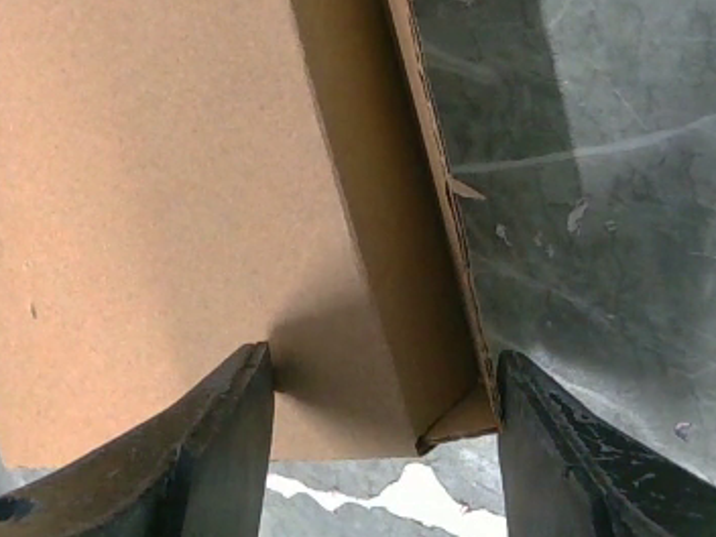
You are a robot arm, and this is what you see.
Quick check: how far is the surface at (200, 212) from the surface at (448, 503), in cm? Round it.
9
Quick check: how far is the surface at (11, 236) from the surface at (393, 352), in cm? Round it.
10
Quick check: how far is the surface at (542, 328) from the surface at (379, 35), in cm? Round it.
6
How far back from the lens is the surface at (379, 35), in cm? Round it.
14
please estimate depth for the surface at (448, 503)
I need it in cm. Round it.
18
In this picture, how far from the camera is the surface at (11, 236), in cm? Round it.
18
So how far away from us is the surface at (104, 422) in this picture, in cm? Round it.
19
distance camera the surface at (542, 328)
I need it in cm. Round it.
16
